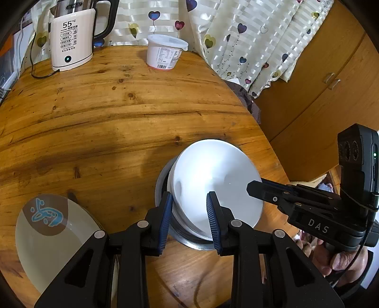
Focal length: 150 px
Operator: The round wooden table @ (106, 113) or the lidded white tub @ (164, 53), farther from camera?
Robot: lidded white tub
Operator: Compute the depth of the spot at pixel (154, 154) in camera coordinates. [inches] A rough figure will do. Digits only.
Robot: 9
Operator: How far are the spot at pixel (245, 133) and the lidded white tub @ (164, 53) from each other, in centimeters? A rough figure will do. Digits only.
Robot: 29
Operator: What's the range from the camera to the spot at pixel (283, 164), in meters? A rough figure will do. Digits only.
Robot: 0.89
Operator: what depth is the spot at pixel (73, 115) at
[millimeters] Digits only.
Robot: 197
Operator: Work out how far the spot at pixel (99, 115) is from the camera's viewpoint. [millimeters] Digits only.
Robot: 218
